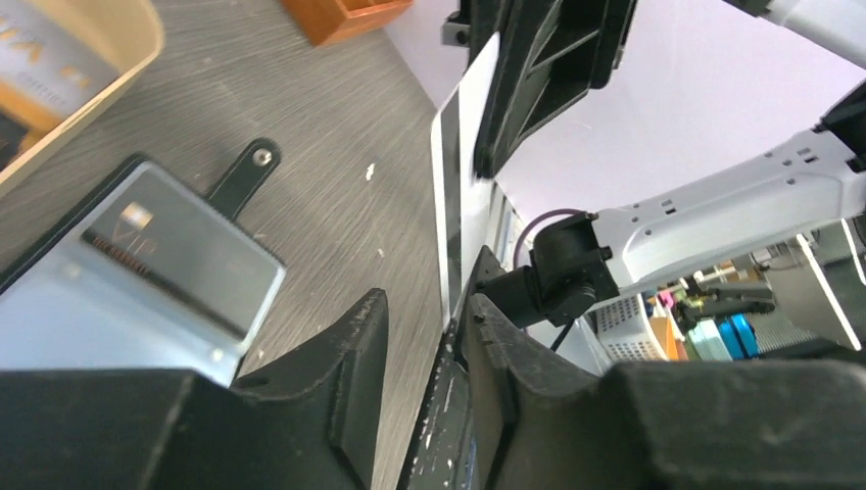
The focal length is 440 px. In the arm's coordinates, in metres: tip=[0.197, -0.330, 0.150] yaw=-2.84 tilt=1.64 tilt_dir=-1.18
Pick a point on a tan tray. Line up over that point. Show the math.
Tan tray: pixel (115, 25)
Spot straight below the gripper: (207, 416)
Offset right in the picture: about -0.137 m
Offset up in the picture: about 0.152 m
Picture right, in the arm's axes = (cos(yaw), sin(yaw)) = (cos(-2.84), sin(-2.84)) = (-0.955, -0.297)
Picture up, in the arm's axes = (-sin(yaw), cos(yaw)) = (0.297, -0.955)
Move = offset right * picture right + offset up * picture up = -0.137 * (-0.955, -0.297) + 0.152 * (0.297, -0.955) = (0.176, -0.104) m
Target = tip + move = (0.197, -0.330) + (0.176, -0.104) = (0.373, -0.434) m
Length of the move = sqrt(0.176^2 + (-0.104)^2) = 0.204 m
Already lined up (within 0.02 m)? 0.204 >= 0.02, so no
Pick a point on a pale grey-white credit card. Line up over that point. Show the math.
Pale grey-white credit card: pixel (52, 68)
Spot straight below the gripper: (207, 416)
Offset right in the picture: about -0.139 m
Offset up in the picture: about 0.110 m
Picture right, in the arm's axes = (cos(yaw), sin(yaw)) = (cos(-2.84), sin(-2.84)) = (-0.955, -0.297)
Picture up, in the arm's axes = (-sin(yaw), cos(yaw)) = (0.297, -0.955)
Move = offset right * picture right + offset up * picture up = -0.139 * (-0.955, -0.297) + 0.110 * (0.297, -0.955) = (0.165, -0.064) m
Target = tip + move = (0.197, -0.330) + (0.165, -0.064) = (0.362, -0.394) m
Length of the move = sqrt(0.165^2 + (-0.064)^2) = 0.177 m
Already lined up (within 0.02 m)? 0.177 >= 0.02, so no
